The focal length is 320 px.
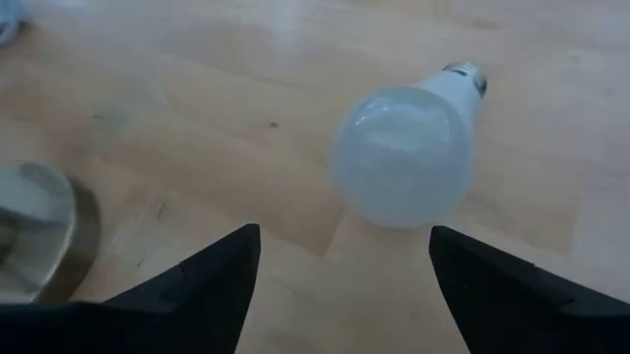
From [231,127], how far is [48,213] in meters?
0.107

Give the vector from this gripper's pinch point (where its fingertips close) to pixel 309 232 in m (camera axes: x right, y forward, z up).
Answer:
(-0.014, 0.051, -0.008)

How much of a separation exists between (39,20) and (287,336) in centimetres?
33.0

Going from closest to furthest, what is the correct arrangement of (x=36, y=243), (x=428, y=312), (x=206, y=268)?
(x=206, y=268) → (x=428, y=312) → (x=36, y=243)

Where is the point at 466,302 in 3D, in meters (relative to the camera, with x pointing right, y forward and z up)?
(0.041, 0.087, -0.034)

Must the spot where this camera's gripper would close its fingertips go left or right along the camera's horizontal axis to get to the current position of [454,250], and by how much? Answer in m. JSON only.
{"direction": "right", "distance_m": 0.029}

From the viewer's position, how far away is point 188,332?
0.063 meters

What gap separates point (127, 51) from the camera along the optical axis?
0.238 metres

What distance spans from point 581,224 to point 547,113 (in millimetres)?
62

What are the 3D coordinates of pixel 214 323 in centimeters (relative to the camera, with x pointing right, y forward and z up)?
(-2.3, 7.3, -3.3)

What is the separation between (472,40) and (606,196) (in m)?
0.114

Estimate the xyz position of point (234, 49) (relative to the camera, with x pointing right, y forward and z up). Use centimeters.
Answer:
(-5.7, 22.3, 9.0)

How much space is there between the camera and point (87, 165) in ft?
0.642

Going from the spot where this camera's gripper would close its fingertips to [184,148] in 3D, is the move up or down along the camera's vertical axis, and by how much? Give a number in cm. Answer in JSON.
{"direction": "up", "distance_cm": 3.6}

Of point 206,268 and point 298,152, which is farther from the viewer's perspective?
point 298,152

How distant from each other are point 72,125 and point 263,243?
0.161 m

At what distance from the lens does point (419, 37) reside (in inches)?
8.14

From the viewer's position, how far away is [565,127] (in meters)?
0.166

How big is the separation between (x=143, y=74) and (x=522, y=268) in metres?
0.247

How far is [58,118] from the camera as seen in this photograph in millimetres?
217

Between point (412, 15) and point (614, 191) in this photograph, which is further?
point (412, 15)

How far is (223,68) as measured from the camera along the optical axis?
0.712 ft

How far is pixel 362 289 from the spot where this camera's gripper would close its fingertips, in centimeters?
4.9

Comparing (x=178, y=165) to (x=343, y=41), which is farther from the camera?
(x=343, y=41)

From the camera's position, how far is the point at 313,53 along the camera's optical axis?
212 mm

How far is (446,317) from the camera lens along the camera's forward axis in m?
0.136

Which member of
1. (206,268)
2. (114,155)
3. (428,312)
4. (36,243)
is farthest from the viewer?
(114,155)
